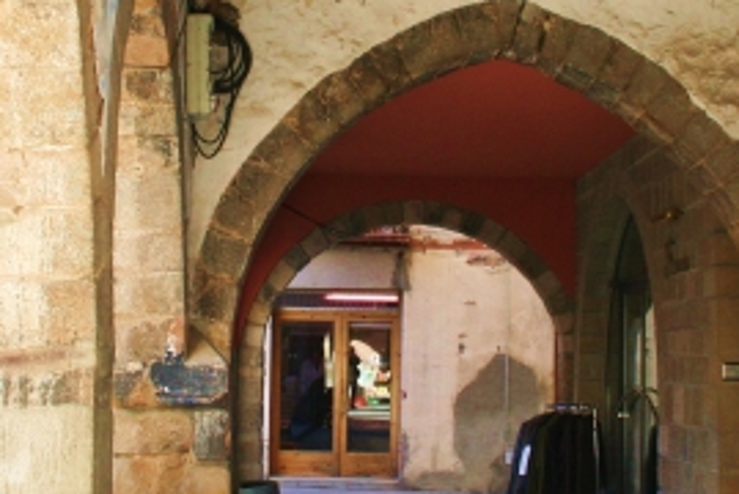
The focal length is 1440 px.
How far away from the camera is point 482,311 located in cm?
1566

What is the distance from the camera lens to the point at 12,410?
3.79 metres

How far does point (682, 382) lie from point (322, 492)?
655 cm

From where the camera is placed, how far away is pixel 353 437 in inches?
642

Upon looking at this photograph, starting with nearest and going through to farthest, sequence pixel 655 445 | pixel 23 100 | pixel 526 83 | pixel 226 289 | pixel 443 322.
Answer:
pixel 23 100 < pixel 226 289 < pixel 526 83 < pixel 655 445 < pixel 443 322

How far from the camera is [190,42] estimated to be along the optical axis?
6.10 m

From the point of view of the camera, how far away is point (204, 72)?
6152mm

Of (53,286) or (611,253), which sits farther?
(611,253)

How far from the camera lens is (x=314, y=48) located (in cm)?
655

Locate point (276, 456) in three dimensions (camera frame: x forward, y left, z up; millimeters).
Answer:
(16306, 1051, -2346)

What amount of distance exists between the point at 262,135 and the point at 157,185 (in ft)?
2.12

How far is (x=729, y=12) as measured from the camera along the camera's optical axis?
6646 mm

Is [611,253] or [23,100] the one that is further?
[611,253]

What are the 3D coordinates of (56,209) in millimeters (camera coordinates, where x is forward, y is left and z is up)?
(3742, 817, 97)

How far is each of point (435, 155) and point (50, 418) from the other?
7.67m

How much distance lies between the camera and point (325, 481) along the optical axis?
15.9 metres

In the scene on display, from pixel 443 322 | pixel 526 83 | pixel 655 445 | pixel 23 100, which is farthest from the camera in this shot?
pixel 443 322

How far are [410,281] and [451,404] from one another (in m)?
1.43

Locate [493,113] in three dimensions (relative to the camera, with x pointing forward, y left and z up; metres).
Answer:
(9.52, -0.81, 0.88)

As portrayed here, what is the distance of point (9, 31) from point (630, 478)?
8.85m

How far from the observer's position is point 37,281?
3.79 m

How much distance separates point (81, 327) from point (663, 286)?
600 centimetres

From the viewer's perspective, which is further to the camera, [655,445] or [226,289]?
[655,445]
